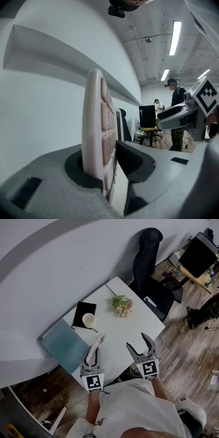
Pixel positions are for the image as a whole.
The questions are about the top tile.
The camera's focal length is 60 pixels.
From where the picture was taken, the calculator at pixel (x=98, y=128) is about 6.0 cm away.
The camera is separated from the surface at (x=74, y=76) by 44.3 cm.
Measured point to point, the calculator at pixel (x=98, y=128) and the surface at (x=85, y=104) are 2.7 cm apart.
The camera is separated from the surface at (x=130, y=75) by 153.2 cm.
